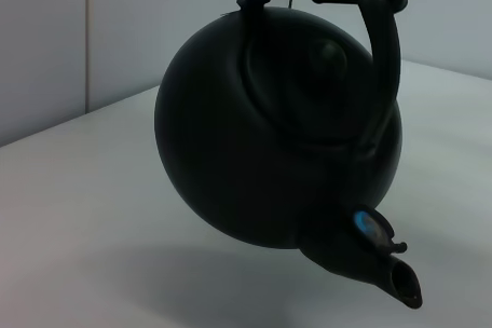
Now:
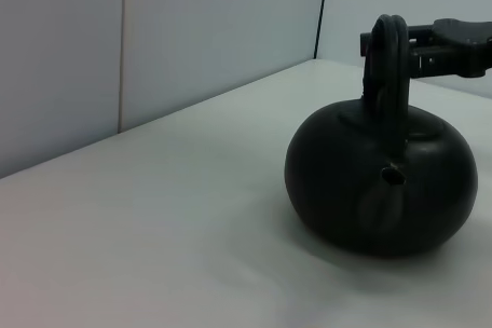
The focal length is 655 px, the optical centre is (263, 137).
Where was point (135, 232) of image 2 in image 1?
[103, 213]
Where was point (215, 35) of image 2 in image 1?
[183, 12]
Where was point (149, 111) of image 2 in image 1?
[117, 91]
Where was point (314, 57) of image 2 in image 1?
hidden
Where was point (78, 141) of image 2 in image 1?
[44, 122]
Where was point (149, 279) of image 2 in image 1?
[118, 260]
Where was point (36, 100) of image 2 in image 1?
out of view
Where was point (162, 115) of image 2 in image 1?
[131, 95]
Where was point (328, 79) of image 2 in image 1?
hidden
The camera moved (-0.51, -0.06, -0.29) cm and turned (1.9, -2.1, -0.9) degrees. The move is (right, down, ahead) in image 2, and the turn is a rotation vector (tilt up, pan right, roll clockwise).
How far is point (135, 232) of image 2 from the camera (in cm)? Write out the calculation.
In image 1: (103, 213)
Lens distortion: small
With the camera's turn undone = (103, 213) rotated by (-1.9, 2.1, 0.9) degrees = (126, 232)
Parallax in x = 126 - 135 = -9 px, too small to triangulate
Depth: about 44.6 cm
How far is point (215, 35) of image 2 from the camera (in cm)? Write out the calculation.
In image 1: (183, 12)
Lens distortion: small
With the camera's turn undone = (183, 12) rotated by (-1.9, 2.1, 0.9) degrees = (209, 34)
Parallax in x = 209 - 215 = -6 px, too small to triangulate
Depth: about 69.6 cm
